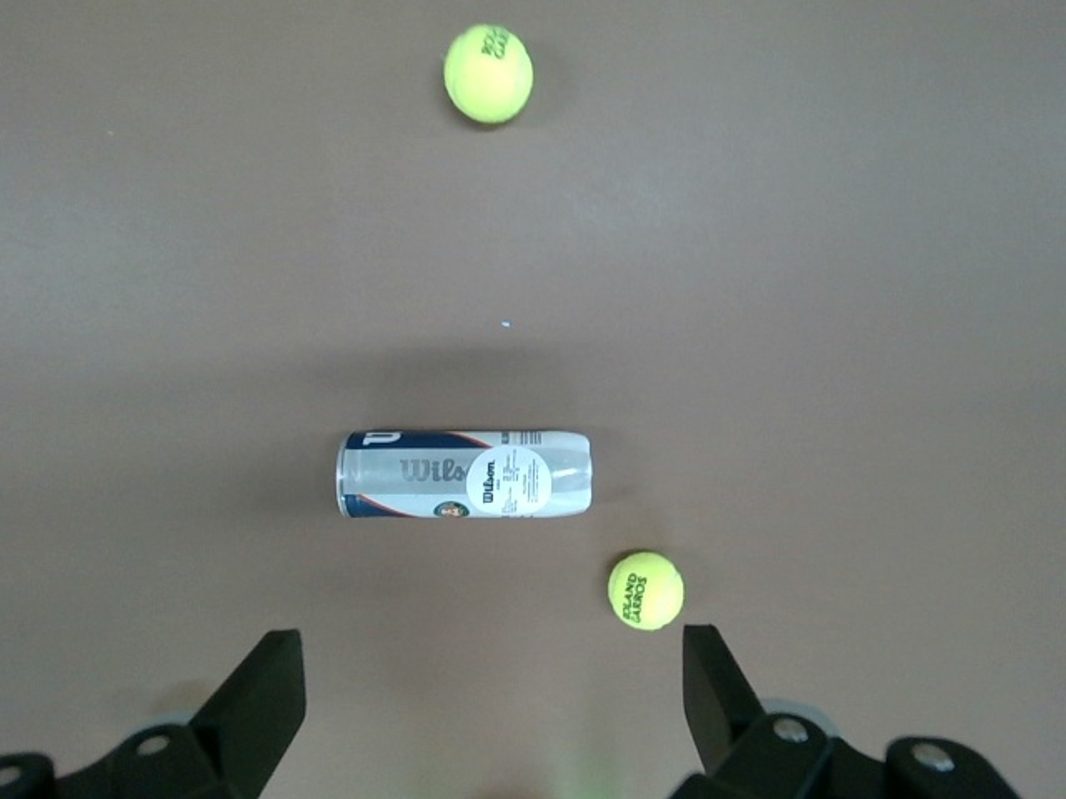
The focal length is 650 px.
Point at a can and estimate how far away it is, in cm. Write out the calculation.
Position in the image: (393, 473)
Opposite edges: (337, 474), (592, 474)
Size in pixels = 592 − 337 = 255 px
Real size ≈ 21.0 cm
Distance = focal length × real size ÷ size in pixels = 650 × 21.0 ÷ 255 = 53.5 cm
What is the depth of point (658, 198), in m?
0.556
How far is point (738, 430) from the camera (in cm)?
60.1
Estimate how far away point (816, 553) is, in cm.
62.9
